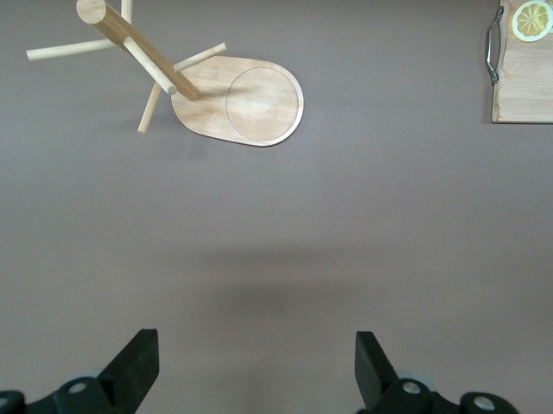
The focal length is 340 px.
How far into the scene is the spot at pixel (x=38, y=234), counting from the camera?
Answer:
Around 58 cm.
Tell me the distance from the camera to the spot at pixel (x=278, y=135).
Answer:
Around 55 cm.
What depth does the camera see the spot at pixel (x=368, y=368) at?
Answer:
Around 13 cm.
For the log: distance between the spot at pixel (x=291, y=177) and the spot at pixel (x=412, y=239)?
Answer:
Around 23 cm.
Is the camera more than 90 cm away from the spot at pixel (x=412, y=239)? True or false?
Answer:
False.
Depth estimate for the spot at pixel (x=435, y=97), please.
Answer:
Around 54 cm.
